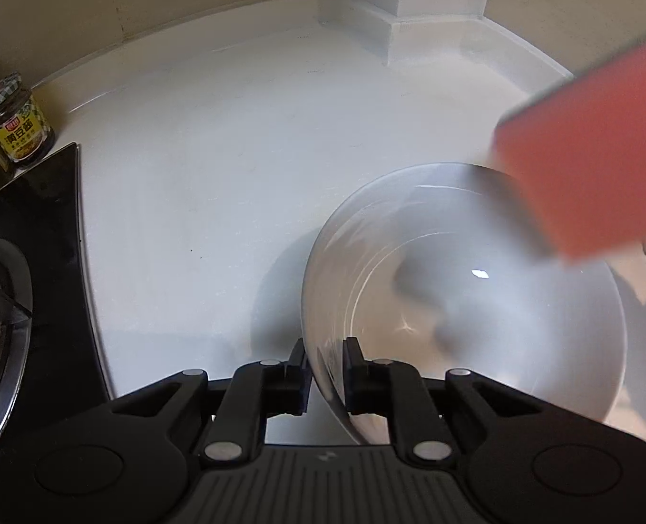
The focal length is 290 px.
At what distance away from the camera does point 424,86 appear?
305mm

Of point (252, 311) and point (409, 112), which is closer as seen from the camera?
point (252, 311)

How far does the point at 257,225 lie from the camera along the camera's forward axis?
198 millimetres

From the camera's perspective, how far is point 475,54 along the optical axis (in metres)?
0.316

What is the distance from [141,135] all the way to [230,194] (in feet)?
0.474

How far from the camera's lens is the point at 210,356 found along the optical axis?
0.154 m

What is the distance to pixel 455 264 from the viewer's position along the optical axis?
160 mm

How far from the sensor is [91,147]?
244mm

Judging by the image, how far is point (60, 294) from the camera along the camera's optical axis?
0.524 feet

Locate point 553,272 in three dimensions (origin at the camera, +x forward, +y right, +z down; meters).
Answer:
(0.144, 0.136, 0.006)

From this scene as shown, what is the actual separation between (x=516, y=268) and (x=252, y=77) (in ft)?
1.063

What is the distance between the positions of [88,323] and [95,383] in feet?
0.133

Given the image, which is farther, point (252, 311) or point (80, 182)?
point (80, 182)

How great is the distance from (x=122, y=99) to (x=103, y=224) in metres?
0.215

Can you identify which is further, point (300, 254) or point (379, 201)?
point (300, 254)

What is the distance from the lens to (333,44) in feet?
1.132

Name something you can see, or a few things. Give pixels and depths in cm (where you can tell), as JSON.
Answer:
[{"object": "white counter", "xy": [234, 168], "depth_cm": 22.4}, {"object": "wall pillar", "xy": [401, 2]}, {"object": "labelled jar", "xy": [20, 120]}, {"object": "white bowl", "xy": [472, 297], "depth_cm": 16.0}, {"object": "sponge", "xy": [615, 144]}, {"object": "black hob", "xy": [20, 239]}]

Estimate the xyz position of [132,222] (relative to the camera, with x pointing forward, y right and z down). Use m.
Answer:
(0.197, -0.143, -0.030)
